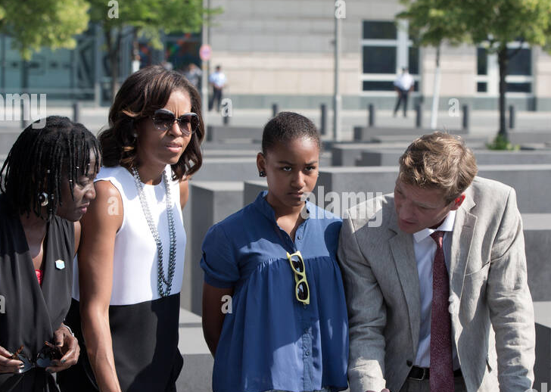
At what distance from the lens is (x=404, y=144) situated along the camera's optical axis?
22.7m

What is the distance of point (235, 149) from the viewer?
22.8m

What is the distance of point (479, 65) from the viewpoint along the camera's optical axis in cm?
4819

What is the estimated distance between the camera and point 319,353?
382 cm

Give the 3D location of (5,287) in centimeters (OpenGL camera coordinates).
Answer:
(-77, -26, -362)

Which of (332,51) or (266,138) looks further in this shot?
(332,51)

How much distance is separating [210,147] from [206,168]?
10.1 metres

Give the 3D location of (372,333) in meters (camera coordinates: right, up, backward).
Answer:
(0.30, -0.42, -3.83)

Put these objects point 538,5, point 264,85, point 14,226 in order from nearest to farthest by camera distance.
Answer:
point 14,226
point 538,5
point 264,85

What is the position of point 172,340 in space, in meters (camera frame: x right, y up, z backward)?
(-0.33, -0.47, -4.03)

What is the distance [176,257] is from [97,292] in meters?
0.34

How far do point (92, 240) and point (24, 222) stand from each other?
0.22 metres

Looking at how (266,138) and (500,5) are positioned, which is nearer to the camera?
(266,138)

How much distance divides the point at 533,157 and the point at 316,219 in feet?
43.5

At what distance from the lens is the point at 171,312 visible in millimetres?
4039

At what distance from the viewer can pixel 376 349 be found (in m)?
3.83

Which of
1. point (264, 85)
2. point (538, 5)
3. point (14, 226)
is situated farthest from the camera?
point (264, 85)

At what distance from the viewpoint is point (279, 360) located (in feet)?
12.4

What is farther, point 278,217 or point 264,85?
point 264,85

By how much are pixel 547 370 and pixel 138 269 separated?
2008mm

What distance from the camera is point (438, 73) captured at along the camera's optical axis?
40.8 meters

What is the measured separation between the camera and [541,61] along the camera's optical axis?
47878 mm

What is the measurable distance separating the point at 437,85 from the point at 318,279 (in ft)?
114
